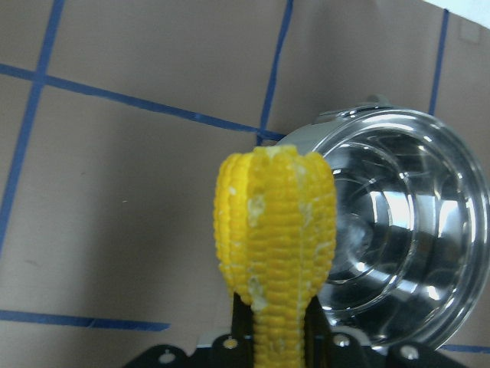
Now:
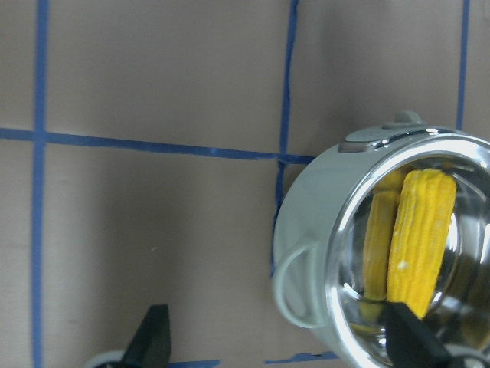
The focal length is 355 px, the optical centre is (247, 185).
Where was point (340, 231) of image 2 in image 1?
hidden
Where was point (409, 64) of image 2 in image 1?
[383, 62]
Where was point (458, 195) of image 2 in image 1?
[413, 174]
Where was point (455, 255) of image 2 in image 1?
[412, 235]
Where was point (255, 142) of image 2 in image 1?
[236, 114]
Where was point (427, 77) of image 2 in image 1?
[399, 76]
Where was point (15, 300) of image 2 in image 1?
out of view
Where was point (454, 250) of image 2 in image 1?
[411, 230]
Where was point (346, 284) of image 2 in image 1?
hidden
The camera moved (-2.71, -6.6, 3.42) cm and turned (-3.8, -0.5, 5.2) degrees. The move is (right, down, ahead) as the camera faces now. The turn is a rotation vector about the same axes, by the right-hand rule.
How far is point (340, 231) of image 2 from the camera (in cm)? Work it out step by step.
Match in image 1: hidden, so can't triangulate
Estimated depth ≈ 27.7 cm
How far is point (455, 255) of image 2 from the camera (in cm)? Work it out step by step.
Match in image 1: (412, 235)
Lens distortion: small
With the camera's turn undone = (412, 235) rotated by (3.8, 0.5, -5.2) degrees = (418, 196)
Disparity in y = 196 − 255 = -59 px
Pixels from centre = 196 − 185 = 11 px
Depth = (focal length × move down − pixels from centre × move ahead) ÷ disparity = (355 × (-6.6) − 11 × 3.42) ÷ (-59) = (-2343 − 37.62) ÷ (-59) = -2380.62 ÷ (-59) = 40.3 cm
